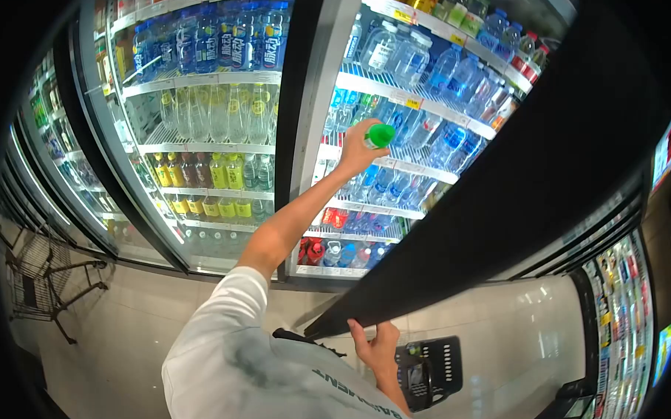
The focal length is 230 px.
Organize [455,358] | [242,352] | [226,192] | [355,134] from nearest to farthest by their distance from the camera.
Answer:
[242,352], [355,134], [226,192], [455,358]

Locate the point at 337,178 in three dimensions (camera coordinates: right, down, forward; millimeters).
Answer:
(3, -62, 457)

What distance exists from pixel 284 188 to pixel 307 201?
0.16 metres

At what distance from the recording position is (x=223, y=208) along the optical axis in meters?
1.00

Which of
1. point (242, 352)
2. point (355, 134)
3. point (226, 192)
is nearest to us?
point (242, 352)

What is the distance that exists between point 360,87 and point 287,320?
160.9cm

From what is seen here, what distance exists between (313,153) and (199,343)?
0.47 m

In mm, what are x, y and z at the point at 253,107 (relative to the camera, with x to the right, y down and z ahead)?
(-241, -304, 592)

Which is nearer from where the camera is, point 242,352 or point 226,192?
point 242,352

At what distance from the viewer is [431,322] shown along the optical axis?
1726 mm

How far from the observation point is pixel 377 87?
1.764ft

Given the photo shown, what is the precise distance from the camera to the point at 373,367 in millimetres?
342

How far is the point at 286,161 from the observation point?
1.655ft

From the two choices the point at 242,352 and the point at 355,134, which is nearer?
the point at 242,352

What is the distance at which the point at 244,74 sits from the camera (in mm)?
470

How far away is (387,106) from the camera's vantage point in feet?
2.48

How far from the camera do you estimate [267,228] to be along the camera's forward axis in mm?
398

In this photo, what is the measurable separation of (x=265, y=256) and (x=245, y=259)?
37mm

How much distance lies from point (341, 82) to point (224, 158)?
546mm

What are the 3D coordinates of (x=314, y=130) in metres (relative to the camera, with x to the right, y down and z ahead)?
(-0.048, -0.179, 0.488)

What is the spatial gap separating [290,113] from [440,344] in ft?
5.52

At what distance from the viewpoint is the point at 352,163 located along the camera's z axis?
1.520 feet
